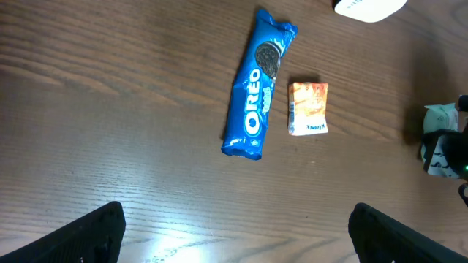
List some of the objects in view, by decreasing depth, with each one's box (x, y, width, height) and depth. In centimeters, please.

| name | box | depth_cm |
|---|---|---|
| small orange white packet | [288, 83, 40, 53] | 33.1 |
| blue Oreo cookie pack | [222, 9, 76, 151] | 30.7 |

